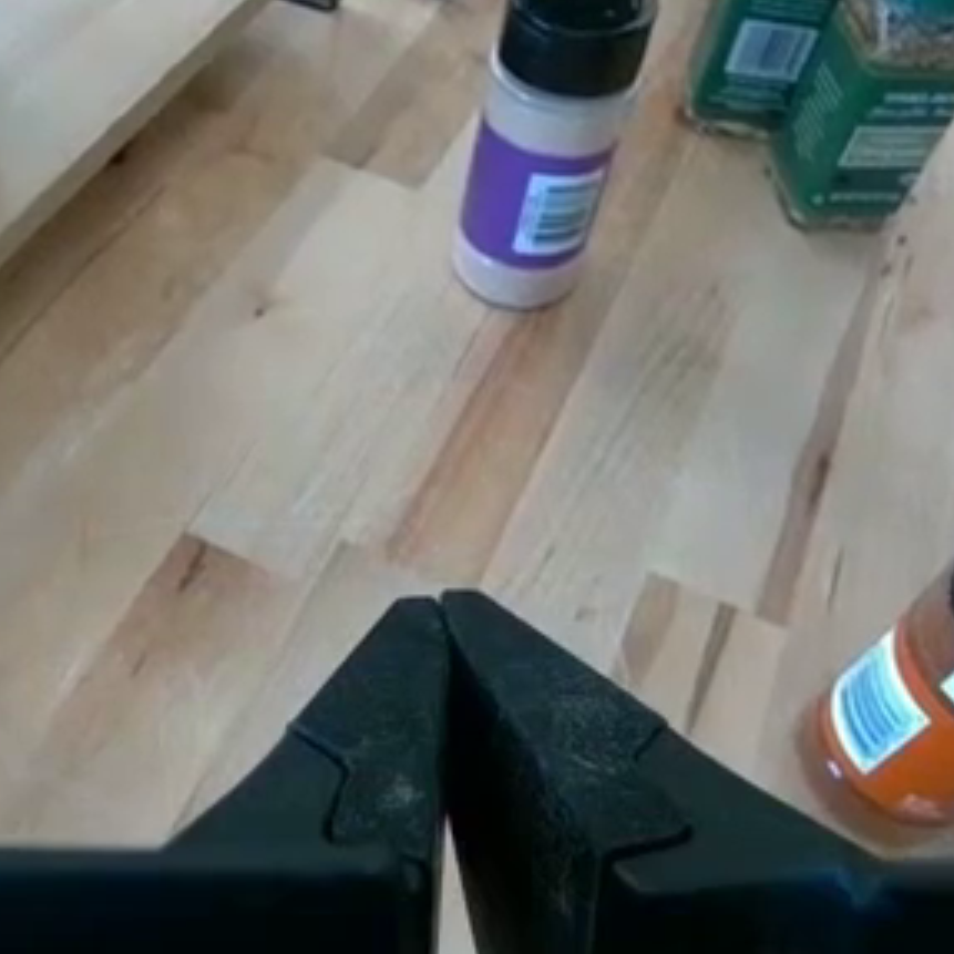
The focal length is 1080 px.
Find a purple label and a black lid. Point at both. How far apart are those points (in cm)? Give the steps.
Purple label: pixel (530, 204), depth ≈ 35.6 cm
Black lid: pixel (580, 14), depth ≈ 31.3 cm
Offset in the image plane ≈ 4.6 cm
Depth offset = 35.6 − 31.3 = 4.3 cm
Total distance = √(offset in the image plane² + depth offset²) = √(4.6² + 4.3²) = 6.3 cm
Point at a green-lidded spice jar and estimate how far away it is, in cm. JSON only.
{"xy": [905, 51], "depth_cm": 36.5}
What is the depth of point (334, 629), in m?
0.314
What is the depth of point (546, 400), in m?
0.369
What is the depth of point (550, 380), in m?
0.375
